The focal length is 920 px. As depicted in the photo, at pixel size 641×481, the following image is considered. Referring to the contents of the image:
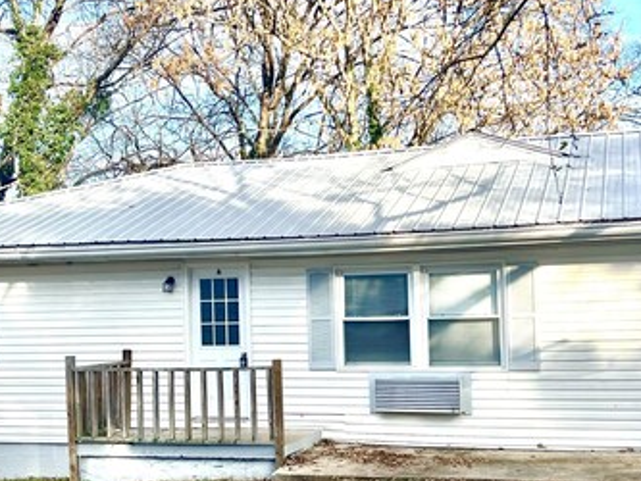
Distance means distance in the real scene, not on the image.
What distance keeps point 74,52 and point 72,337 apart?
1225 centimetres

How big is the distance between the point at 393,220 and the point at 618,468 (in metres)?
3.53

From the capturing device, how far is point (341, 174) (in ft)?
43.1

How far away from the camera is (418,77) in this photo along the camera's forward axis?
716 inches

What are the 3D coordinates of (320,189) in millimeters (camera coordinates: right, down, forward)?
(-12, -674, 12427)

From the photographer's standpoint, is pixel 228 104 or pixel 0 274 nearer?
pixel 0 274

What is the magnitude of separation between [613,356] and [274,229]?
3.95 meters

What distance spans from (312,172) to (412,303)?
3.73m

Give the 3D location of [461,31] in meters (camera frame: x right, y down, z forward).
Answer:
(1.00, -1.49, 6.85)

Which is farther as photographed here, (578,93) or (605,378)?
(578,93)

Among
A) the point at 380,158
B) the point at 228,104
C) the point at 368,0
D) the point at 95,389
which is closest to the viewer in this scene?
the point at 95,389

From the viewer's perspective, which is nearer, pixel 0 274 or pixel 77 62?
pixel 0 274

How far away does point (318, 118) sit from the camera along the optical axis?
21329 millimetres

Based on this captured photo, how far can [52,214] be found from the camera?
12642 mm

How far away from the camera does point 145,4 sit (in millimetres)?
19989

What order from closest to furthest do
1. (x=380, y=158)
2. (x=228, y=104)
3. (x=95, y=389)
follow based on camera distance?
1. (x=95, y=389)
2. (x=380, y=158)
3. (x=228, y=104)

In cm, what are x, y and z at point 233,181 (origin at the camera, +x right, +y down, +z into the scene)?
(-128, -86, 1353)

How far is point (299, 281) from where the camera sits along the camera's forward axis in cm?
1068

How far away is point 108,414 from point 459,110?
1070 centimetres

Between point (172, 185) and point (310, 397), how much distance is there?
459 centimetres

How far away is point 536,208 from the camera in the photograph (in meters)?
10.3

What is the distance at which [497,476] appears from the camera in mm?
8651

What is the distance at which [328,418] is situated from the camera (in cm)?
1058
